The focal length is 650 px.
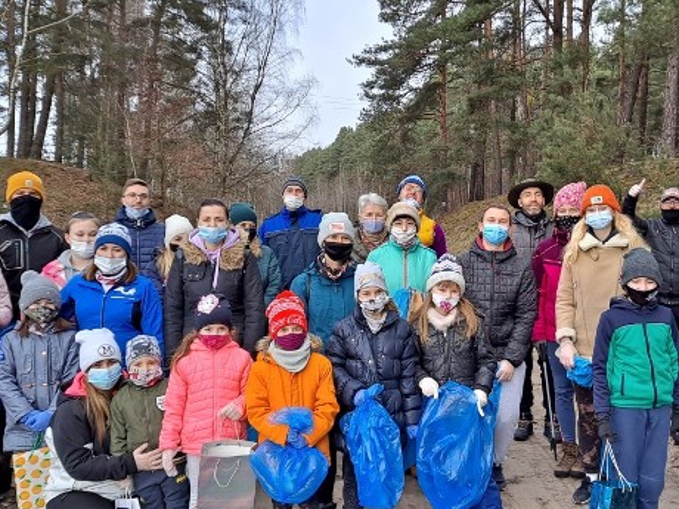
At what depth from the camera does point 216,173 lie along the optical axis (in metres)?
20.9

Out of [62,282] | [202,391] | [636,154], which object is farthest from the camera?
[636,154]

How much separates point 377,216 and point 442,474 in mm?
2349

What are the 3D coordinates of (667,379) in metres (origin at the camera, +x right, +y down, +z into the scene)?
(1.92, 0.74, 3.53)

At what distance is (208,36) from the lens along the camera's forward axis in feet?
71.3

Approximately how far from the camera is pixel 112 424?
161 inches

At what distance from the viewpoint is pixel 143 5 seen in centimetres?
2454

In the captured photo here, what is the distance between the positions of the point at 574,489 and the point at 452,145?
69.0 ft

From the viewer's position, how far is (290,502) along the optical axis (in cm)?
376

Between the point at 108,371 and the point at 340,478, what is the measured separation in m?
2.11

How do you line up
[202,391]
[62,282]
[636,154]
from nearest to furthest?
[202,391]
[62,282]
[636,154]

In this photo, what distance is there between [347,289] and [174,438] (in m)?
1.61

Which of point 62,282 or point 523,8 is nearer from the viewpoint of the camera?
point 62,282

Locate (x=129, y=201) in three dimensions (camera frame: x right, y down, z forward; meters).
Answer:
(-1.74, -0.45, 5.83)

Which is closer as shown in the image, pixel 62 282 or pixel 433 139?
pixel 62 282

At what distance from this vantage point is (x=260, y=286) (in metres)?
4.98

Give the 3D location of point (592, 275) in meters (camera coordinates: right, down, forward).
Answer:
(1.87, 0.15, 4.53)

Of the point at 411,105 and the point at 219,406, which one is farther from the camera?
the point at 411,105

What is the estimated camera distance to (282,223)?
20.9ft

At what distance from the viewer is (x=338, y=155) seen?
66536 millimetres

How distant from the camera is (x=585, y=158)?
1041 cm

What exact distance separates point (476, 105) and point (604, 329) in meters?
21.4

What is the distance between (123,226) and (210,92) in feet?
56.5
